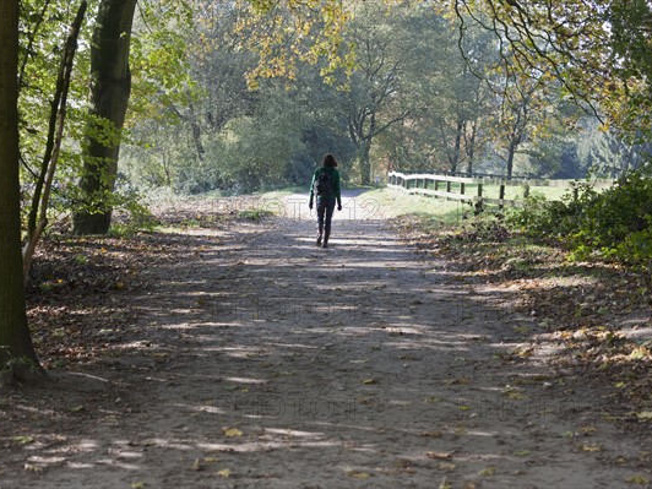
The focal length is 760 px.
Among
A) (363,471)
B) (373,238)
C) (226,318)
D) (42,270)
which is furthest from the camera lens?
(373,238)

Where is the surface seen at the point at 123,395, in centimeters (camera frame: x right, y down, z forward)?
(-170, 127, 638)

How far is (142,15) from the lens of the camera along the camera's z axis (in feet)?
55.8

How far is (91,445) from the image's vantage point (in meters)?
5.17

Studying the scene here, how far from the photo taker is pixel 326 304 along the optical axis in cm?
1025

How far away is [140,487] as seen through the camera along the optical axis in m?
4.39

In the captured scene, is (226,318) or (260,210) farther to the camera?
(260,210)

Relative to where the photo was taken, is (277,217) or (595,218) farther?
(277,217)

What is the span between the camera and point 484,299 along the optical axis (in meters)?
10.5

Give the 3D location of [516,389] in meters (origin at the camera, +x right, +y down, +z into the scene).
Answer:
(1.62, 1.23, 6.44)

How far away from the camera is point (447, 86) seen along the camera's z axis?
58.5 meters

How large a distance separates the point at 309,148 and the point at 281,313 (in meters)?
44.5

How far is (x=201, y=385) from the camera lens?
6.67 meters

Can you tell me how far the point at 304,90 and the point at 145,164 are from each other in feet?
40.4

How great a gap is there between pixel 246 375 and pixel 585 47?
398 inches

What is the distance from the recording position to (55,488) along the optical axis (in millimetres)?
4415

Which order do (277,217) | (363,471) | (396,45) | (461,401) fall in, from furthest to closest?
1. (396,45)
2. (277,217)
3. (461,401)
4. (363,471)

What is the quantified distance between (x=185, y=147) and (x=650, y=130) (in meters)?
39.3

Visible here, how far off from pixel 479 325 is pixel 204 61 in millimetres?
40242

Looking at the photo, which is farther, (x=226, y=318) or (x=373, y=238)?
(x=373, y=238)

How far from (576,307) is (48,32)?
8971 millimetres

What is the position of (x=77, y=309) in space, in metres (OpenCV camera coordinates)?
(-3.26, 0.85, 9.98)

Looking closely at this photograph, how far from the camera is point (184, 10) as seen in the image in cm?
1743
